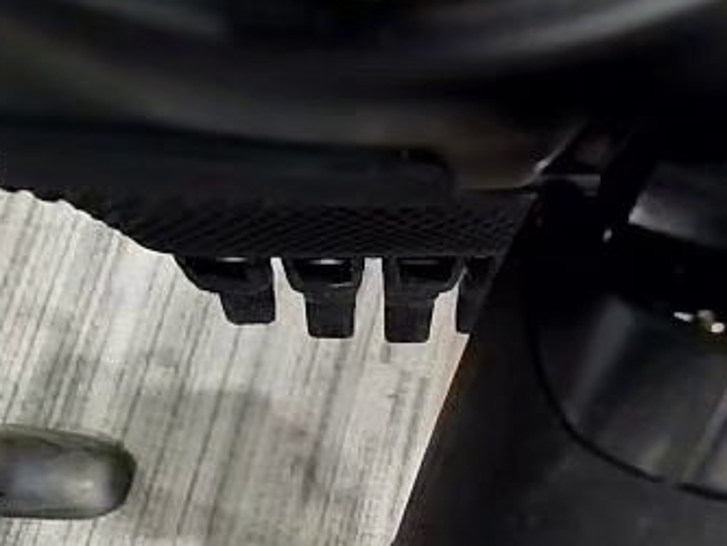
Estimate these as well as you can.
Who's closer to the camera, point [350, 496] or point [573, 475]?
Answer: point [573, 475]
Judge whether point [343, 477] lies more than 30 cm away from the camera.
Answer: yes
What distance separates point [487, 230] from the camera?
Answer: 8.2 cm
